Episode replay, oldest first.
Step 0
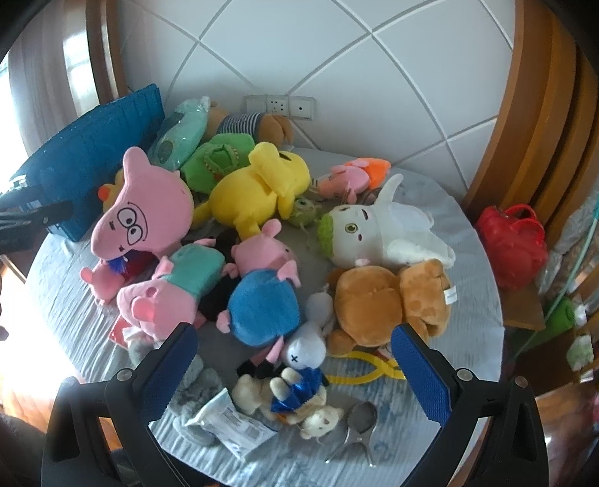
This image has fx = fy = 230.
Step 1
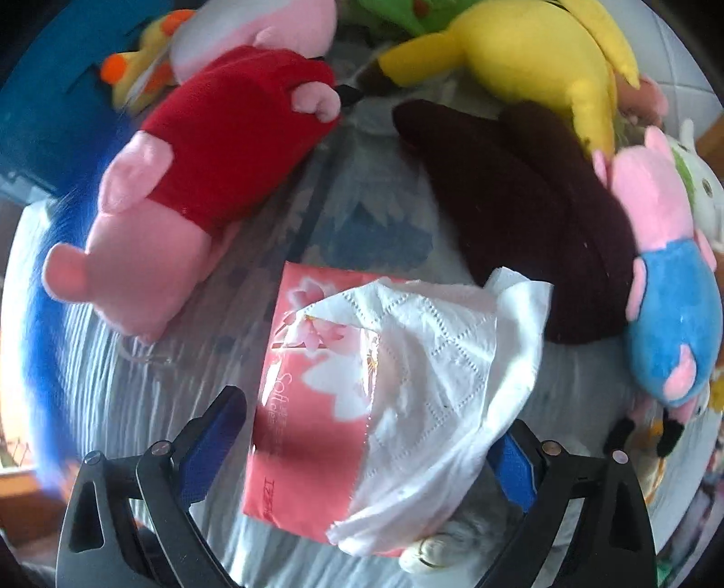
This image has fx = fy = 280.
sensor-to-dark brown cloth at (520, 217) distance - 140 millimeters.
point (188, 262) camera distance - 119 millimeters.
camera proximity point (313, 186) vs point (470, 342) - Point (470, 342).
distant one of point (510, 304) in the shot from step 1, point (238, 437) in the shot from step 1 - Point (238, 437) in the shot from step 1.
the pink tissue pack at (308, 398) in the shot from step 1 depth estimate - 91 millimeters.
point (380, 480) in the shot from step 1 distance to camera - 80 millimeters.
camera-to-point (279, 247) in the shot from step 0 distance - 370 millimeters.
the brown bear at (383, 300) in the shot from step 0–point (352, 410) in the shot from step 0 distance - 160 millimeters.
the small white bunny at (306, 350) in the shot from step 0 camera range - 277 millimeters.
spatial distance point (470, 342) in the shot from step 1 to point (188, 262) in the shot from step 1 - 130 millimeters.
